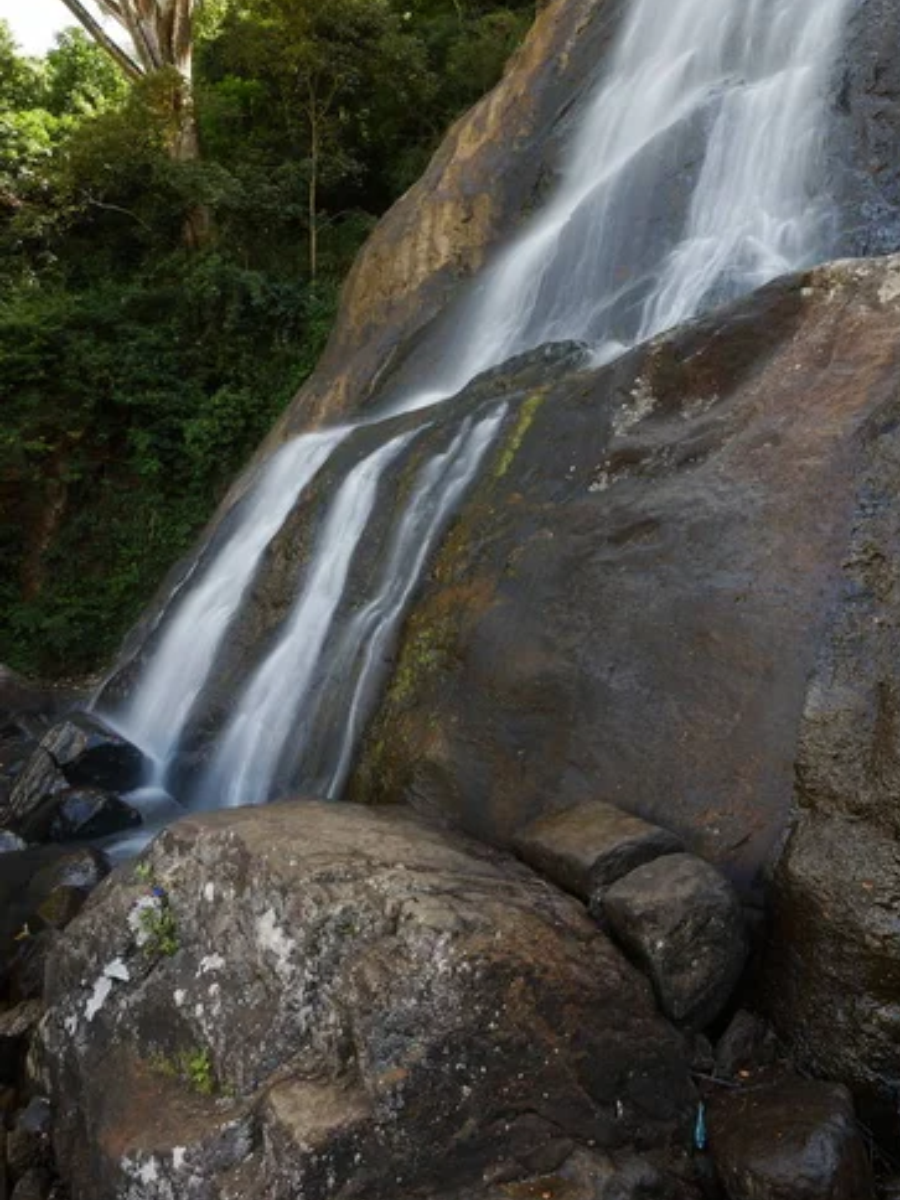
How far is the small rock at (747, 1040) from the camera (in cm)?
281.2
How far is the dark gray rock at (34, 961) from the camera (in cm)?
425.0
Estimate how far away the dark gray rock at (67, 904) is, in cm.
464.3
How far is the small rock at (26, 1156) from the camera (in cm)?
315.2
